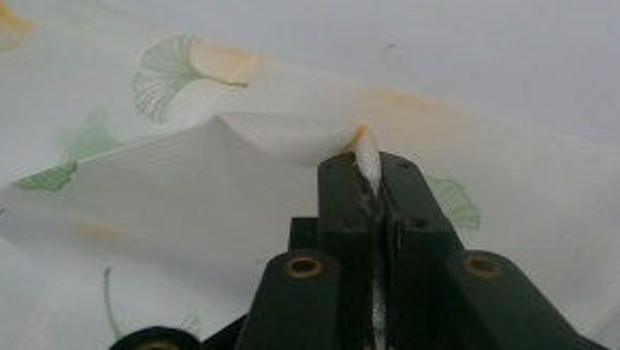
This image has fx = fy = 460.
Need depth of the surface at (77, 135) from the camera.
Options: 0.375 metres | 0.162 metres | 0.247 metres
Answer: 0.247 metres
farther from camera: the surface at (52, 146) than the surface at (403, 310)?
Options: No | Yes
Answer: Yes
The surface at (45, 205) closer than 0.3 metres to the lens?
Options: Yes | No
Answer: Yes
